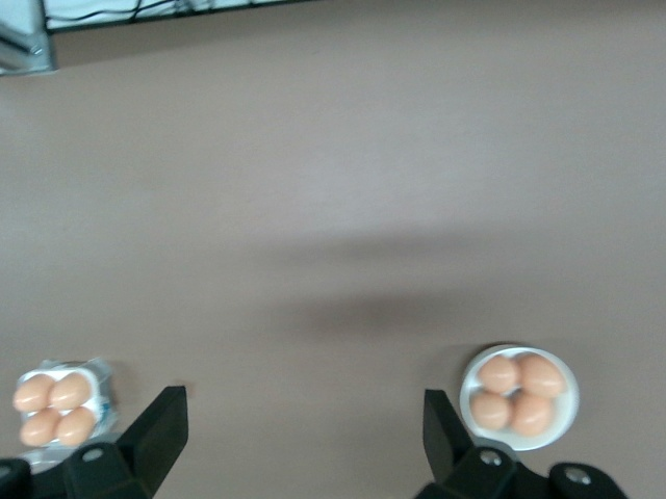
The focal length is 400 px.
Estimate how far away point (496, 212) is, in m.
0.467
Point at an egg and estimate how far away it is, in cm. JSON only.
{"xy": [31, 395], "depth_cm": 49.0}
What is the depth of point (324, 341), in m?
0.503
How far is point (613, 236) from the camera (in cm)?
45.8
